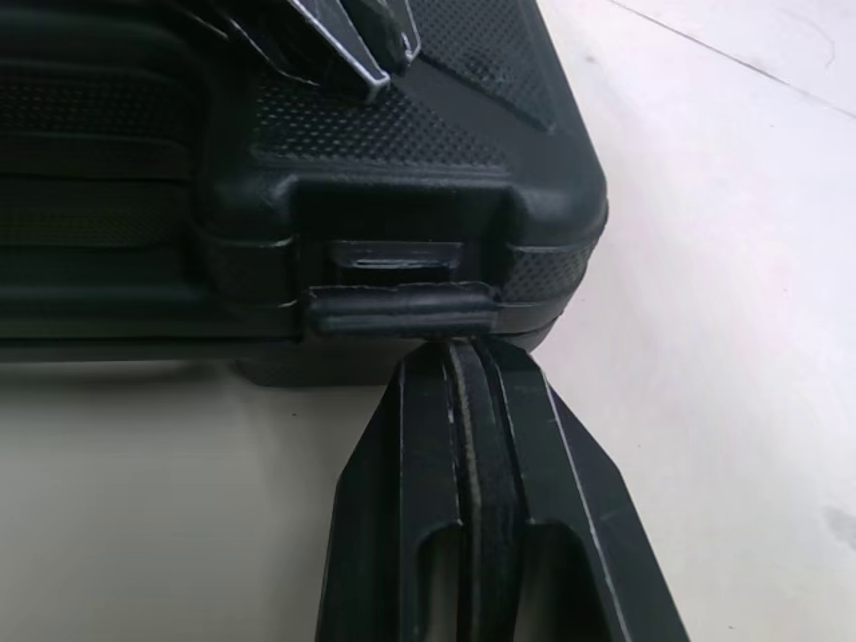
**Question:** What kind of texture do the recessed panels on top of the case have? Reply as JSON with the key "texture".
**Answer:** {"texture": "raised dots"}

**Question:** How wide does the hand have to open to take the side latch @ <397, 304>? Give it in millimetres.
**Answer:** 14 mm

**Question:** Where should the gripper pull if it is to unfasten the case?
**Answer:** At the latch's protruding lip

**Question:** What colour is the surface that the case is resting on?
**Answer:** White or off-white

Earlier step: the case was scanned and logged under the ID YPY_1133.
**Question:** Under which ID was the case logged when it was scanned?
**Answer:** YPY_1133

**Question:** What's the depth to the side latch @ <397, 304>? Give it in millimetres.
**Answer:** 77 mm

